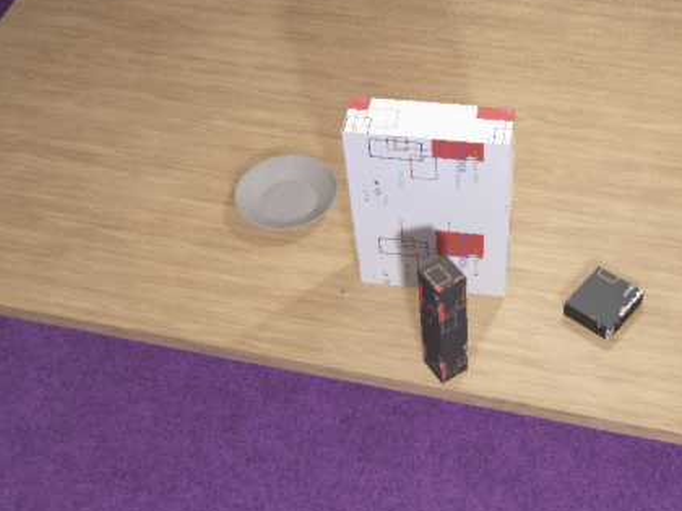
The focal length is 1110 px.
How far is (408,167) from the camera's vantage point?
1356mm

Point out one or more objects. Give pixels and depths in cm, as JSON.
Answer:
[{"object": "box", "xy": [431, 190], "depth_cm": 137.8}, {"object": "plate", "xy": [286, 192], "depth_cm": 167.2}]

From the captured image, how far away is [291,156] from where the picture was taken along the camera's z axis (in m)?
1.692

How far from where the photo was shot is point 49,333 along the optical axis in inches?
91.35

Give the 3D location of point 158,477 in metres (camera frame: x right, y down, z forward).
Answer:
(-0.336, 0.411, 2.072)

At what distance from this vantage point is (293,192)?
1.670m

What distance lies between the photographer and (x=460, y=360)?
1.412m

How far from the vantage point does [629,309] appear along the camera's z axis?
1.445m

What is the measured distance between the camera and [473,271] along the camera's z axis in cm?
148.1

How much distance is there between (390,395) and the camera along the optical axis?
213.9cm
